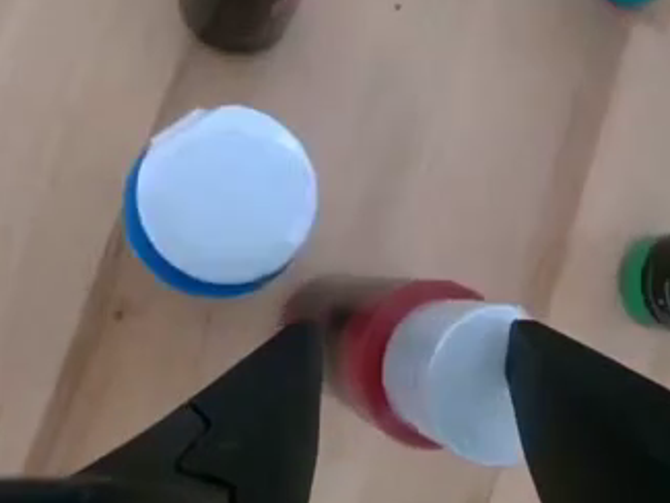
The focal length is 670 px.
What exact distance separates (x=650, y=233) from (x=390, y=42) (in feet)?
0.37

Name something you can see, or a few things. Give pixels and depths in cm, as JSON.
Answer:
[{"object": "red bottle", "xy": [419, 367], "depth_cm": 10.8}]

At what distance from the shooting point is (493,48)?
217 mm

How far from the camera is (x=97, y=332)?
185 mm

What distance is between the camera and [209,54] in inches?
7.64

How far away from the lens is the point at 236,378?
84 millimetres

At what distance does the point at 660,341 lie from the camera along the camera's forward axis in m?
0.23

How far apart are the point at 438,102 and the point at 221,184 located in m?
0.13

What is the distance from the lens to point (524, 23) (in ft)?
0.72

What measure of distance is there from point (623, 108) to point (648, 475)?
0.19m

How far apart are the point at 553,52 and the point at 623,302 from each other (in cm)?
8.9

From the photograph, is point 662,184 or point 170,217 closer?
point 170,217

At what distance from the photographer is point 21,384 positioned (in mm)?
180

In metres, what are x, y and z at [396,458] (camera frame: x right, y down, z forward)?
(0.019, 0.064, 0.206)

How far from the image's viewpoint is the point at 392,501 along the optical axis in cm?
20.5

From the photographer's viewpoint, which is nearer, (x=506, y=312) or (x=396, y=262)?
(x=506, y=312)

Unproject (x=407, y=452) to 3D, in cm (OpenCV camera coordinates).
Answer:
(2.3, 6.2, 20.7)

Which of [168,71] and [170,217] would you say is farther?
[168,71]
